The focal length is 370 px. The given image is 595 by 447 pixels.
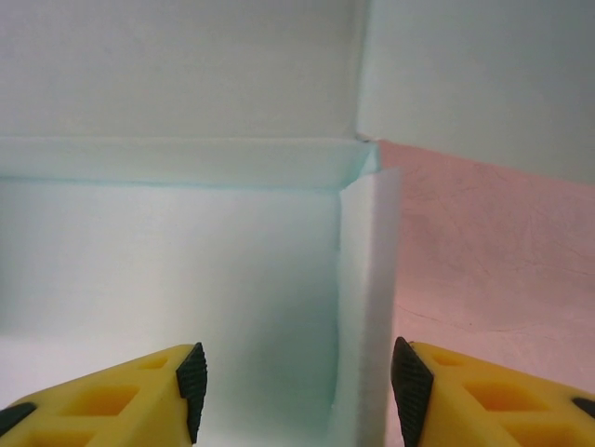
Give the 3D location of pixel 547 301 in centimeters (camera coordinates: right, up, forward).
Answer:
(14.2, -4.3, 20.2)

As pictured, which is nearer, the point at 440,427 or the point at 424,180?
the point at 440,427

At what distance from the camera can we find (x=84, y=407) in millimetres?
67

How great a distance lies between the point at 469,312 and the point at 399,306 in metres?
0.040

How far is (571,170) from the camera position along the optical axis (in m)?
0.216

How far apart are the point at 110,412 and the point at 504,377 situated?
0.251 feet

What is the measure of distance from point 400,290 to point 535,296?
2.92 inches

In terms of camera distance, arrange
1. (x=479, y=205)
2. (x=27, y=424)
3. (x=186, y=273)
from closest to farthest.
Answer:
1. (x=27, y=424)
2. (x=186, y=273)
3. (x=479, y=205)

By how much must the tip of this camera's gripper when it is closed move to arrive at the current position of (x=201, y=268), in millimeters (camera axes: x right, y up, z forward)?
(-42, 16, 68)

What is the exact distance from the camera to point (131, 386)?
0.228 ft

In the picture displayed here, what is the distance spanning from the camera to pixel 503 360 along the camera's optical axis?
0.657ft

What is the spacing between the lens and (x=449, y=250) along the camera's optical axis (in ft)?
0.749

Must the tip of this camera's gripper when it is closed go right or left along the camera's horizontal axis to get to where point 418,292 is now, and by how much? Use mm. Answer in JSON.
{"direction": "right", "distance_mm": 77}

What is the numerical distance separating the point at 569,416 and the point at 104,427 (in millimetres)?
73

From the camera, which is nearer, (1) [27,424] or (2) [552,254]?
(1) [27,424]

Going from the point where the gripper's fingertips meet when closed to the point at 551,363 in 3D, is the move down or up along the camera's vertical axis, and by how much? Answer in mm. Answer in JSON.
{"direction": "down", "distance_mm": 39}

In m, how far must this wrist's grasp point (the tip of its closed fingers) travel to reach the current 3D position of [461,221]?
0.178

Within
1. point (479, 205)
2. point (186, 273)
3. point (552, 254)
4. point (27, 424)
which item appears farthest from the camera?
point (479, 205)

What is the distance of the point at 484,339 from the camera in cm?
20.7

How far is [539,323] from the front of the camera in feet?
0.655

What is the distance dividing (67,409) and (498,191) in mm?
243

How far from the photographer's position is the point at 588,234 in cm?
20.4

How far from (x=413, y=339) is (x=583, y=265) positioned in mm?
102

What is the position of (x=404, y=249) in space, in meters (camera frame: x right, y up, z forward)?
(0.073, -0.016, 0.239)

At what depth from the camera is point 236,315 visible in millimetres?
156

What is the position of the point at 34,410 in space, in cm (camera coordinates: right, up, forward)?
(-4.4, -3.1, 6.1)

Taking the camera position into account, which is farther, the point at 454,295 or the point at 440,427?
the point at 454,295
